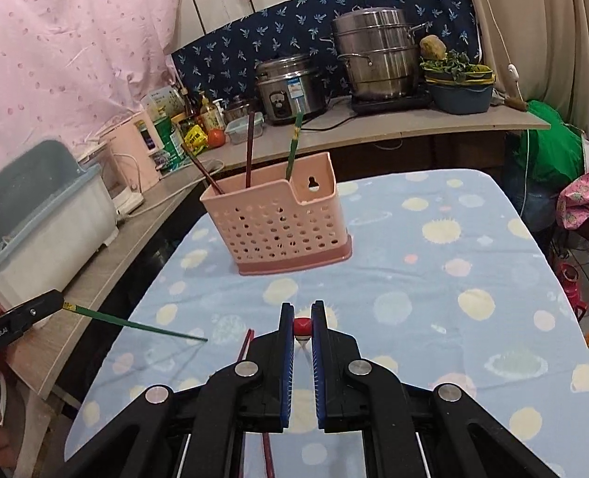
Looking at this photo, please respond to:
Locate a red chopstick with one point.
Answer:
[302,325]

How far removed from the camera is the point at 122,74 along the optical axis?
3.010ft

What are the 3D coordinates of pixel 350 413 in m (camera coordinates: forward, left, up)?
(0.059, -0.013, -0.042)

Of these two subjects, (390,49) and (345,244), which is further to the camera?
(390,49)

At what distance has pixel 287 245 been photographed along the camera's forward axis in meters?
0.410

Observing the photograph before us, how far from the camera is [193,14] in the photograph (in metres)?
1.088

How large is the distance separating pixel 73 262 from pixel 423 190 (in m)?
0.725

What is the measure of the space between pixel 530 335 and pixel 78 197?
0.784 meters

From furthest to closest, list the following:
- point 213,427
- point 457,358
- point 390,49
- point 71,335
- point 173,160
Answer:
point 173,160, point 390,49, point 71,335, point 457,358, point 213,427

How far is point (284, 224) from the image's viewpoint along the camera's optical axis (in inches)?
15.31

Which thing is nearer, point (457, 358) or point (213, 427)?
point (213, 427)

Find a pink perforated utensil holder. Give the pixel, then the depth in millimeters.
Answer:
(276, 226), 393 millimeters

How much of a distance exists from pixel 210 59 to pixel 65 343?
133.2 centimetres

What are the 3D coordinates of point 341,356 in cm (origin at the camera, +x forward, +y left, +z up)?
(8.0, -1.4, -3.5)

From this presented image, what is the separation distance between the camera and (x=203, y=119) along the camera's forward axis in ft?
3.817

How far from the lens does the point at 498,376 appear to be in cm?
20.4

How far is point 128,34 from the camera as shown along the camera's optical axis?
85.8 cm

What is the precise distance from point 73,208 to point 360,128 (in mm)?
782

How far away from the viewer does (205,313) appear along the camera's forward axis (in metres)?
0.413
